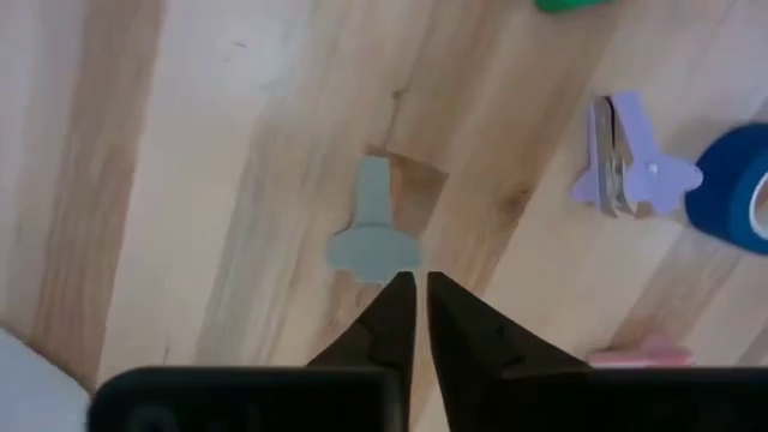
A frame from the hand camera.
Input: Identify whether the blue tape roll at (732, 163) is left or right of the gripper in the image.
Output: To reach the blue tape roll at (732, 163), the hand has to go right.
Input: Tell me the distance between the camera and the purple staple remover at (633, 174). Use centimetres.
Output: The purple staple remover at (633, 174) has a depth from the camera of 15.3 centimeters.
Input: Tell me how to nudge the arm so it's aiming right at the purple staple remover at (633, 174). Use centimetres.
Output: To center the purple staple remover at (633, 174) on the tool axis, the gripper moves 8.7 centimeters right and 2.0 centimeters up.
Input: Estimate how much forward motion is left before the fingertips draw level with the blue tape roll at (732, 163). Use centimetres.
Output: Depth-wise, along the approach, the blue tape roll at (732, 163) lies in front of the fingers by 7.8 centimeters.
